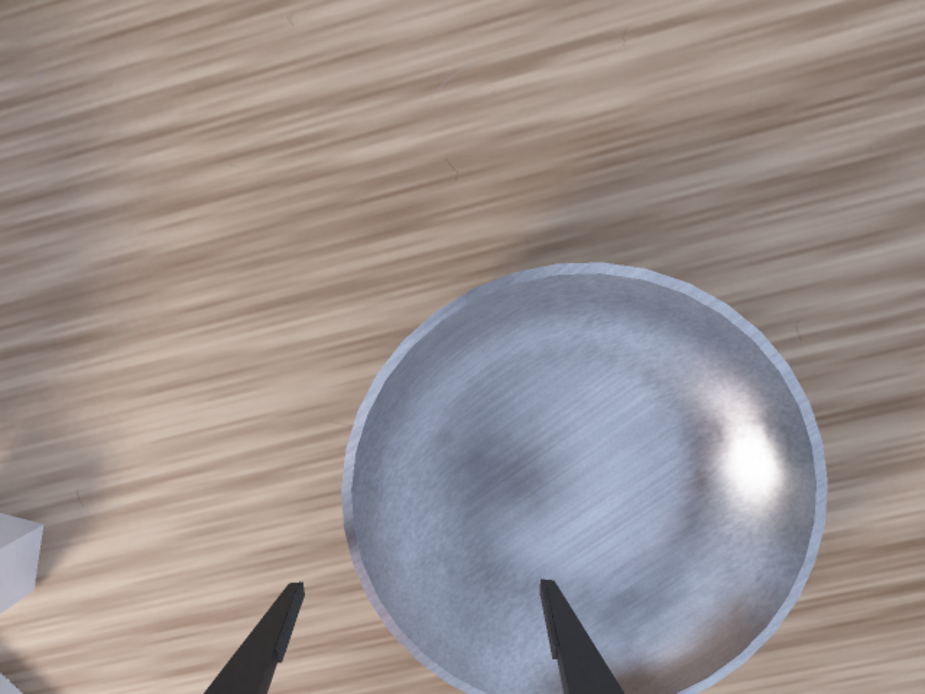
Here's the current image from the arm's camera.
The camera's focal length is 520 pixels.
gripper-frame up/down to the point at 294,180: Up: 0.11 metres
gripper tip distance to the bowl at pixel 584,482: 0.06 metres
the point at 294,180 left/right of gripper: Left
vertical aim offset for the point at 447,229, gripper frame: Up: 0.09 metres
